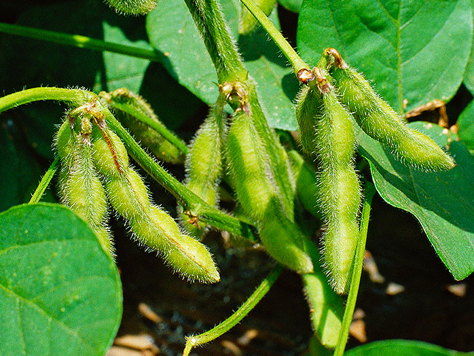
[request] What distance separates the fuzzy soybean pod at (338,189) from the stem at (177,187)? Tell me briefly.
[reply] Approximately 4.4 cm.
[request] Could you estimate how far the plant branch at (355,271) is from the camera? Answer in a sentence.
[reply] That's 17.9 cm.
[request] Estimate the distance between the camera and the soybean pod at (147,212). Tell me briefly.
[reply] 18.4 cm.
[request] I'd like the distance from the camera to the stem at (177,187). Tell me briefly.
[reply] Roughly 20.0 cm from the viewpoint.
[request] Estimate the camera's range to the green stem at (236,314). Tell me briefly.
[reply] 19.6 cm from the camera.
